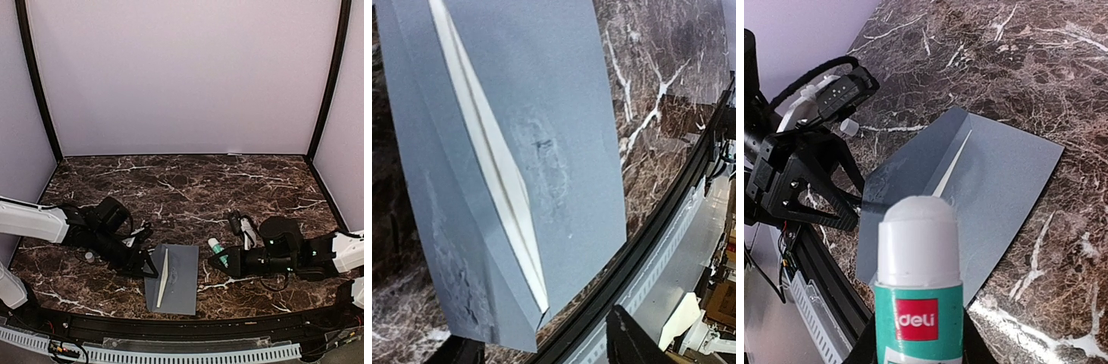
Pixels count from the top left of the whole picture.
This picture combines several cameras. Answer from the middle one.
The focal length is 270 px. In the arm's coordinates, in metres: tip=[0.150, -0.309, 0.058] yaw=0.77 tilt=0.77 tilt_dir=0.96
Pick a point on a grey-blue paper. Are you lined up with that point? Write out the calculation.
Grey-blue paper: at (548, 75)
Where the gripper would land if lowered straight down: (491, 276)
Error right in the image ≈ 0.045 m
Error up in the image ≈ 0.091 m
Image right, in the arm's axes = (cos(yaw), sin(yaw)) = (cos(0.77), sin(0.77)) = (0.718, 0.696)
Image up, in the arm's axes = (-sin(yaw), cos(yaw)) = (-0.696, 0.718)
Move = error right * image right + error up * image up = 0.045 * (0.718, 0.696) + 0.091 * (-0.696, 0.718) = (-0.031, 0.097) m
Goal = tip + move = (0.150, -0.309) + (-0.031, 0.097) = (0.119, -0.212) m
Length of the move = sqrt((-0.031)^2 + 0.097^2) = 0.102 m
Lined up (within 0.02 m)? 0.102 >= 0.02, so no
